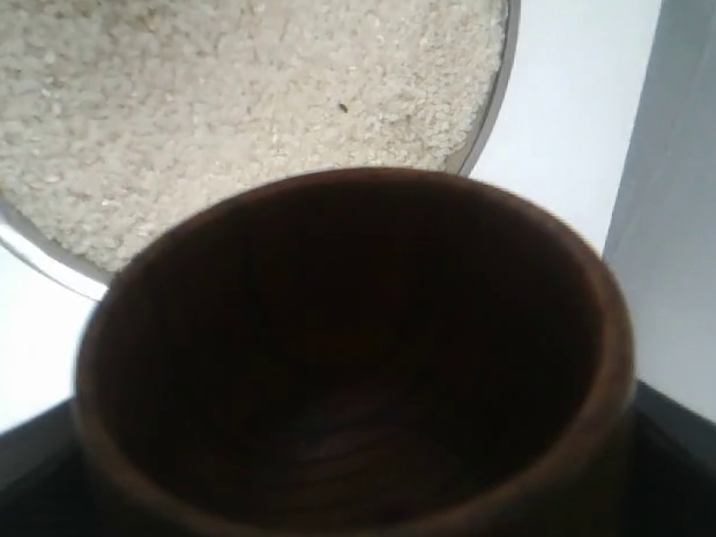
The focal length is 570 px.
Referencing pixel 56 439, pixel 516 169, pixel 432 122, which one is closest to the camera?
pixel 56 439

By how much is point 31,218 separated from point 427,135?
15.9 centimetres

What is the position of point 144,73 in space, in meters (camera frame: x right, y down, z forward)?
(-0.068, -0.062, 0.181)

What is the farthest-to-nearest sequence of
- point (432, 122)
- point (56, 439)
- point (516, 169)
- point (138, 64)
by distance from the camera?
point (516, 169) > point (432, 122) > point (138, 64) > point (56, 439)

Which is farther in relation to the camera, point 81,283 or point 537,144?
point 537,144

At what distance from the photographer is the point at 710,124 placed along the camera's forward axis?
46.6cm

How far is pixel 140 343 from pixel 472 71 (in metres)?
0.205

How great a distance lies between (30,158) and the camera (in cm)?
17.3

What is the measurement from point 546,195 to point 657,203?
0.206 m

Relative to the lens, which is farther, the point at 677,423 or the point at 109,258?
the point at 109,258

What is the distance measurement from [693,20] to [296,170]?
16.60 inches

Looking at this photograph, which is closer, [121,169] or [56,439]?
[56,439]

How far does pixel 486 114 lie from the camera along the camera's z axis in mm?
262

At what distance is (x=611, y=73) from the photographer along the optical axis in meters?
0.351

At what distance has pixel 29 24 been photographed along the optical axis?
6.24 inches

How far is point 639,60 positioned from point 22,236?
358 millimetres

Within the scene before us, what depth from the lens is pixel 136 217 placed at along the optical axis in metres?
0.196

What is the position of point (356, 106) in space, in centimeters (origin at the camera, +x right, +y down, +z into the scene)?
(-0.1, -6.5, 22.6)

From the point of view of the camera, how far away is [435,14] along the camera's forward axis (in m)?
0.231

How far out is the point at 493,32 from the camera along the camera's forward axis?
9.68 inches

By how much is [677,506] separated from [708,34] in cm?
50.4

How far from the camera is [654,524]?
0.081m

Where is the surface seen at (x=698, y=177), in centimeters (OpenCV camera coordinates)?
(28.5, -7.7, 47.8)
